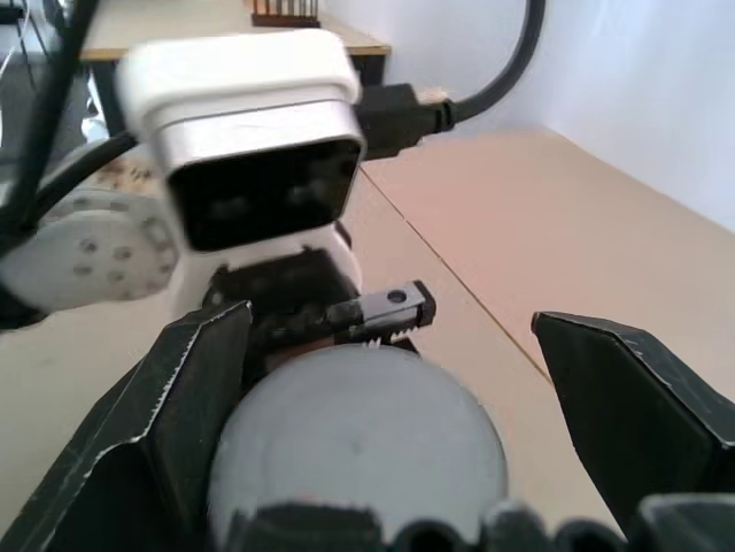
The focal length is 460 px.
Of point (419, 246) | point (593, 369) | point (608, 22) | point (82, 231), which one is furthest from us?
point (608, 22)

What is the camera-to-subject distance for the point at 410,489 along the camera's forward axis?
2.87 inches

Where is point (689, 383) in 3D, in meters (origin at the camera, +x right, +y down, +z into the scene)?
(0.047, 0.016, 0.064)

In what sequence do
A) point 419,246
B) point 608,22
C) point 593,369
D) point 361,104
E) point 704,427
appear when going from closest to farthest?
point 704,427 < point 593,369 < point 361,104 < point 419,246 < point 608,22

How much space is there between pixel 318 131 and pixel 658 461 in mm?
80

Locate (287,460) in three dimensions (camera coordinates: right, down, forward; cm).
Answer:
(-1.2, 3.1, 7.5)

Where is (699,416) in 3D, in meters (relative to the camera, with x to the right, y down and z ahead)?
(0.044, 0.019, 0.059)

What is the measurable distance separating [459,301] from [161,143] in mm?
372

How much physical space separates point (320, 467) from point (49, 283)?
6.07 inches

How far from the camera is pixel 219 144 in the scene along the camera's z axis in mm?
85

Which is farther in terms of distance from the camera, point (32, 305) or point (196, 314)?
point (32, 305)

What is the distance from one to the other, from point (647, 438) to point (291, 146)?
78mm

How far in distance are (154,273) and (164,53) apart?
118 mm

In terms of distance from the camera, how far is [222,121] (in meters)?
0.086

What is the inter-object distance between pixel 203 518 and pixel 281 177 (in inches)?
2.55

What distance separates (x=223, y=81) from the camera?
0.280ft

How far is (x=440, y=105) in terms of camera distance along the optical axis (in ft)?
0.392

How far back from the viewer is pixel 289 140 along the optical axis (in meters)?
0.088

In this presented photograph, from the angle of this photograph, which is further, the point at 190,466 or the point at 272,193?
the point at 272,193

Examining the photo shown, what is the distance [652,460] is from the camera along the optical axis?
0.065 metres

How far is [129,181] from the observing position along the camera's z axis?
174mm

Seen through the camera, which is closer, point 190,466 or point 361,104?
point 190,466

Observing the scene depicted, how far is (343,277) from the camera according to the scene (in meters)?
0.130
